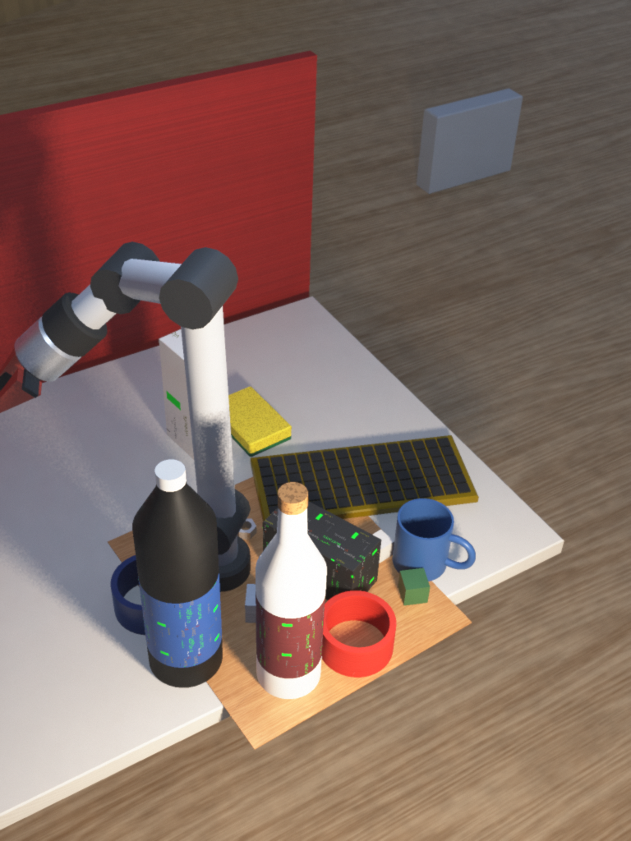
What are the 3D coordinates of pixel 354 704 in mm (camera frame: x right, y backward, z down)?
(73, -1951, 532)

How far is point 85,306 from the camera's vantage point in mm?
1201

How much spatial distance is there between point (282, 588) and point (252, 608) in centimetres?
19.8

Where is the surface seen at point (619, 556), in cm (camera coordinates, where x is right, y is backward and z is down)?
(65.6, -224.9, 29.4)

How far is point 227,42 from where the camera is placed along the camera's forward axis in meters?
4.311

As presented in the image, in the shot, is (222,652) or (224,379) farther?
(222,652)

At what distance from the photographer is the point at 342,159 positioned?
357.0 centimetres

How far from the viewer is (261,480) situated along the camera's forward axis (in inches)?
57.22

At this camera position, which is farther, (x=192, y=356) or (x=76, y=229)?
(x=76, y=229)

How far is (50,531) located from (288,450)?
0.357m

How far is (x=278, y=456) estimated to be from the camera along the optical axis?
1491 mm

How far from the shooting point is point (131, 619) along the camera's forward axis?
1.251 metres

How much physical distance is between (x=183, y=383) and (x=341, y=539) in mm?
319

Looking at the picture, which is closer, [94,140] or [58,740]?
[58,740]

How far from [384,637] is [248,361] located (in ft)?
1.994

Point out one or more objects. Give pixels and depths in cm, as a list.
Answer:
- cube (413,586): 129.6 cm
- nut (247,532): 137.9 cm

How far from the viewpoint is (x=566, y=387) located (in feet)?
8.789

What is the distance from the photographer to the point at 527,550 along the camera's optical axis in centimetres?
139.1
